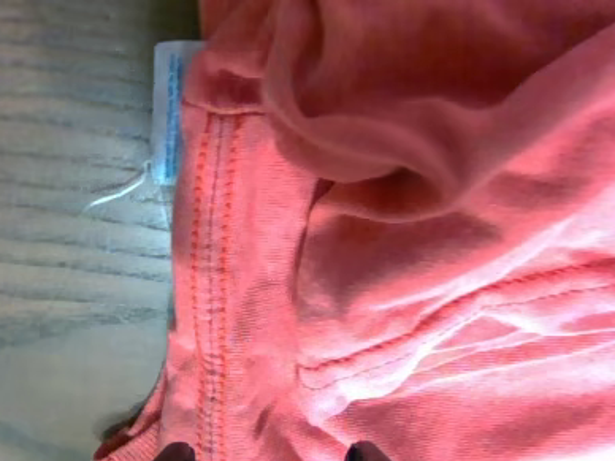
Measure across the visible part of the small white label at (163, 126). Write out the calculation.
Actual size ≈ 3.1 cm
Endpoints: (153, 178), (180, 41)
Apparent size = sqrt((180 - 153)^2 + (178 - 41)^2) = 140 px
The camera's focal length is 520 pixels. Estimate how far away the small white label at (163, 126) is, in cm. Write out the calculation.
Distance from the camera = focal length * actual size / apparent size = 520 * 3.1 / 140 = 11.5 cm
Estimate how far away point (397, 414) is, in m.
0.143
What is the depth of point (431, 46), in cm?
9.8
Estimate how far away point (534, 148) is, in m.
0.096
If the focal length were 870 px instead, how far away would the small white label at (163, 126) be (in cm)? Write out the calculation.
Distance from the camera = focal length * actual size / apparent size = 870 * 3.1 / 140 = 19.3 cm
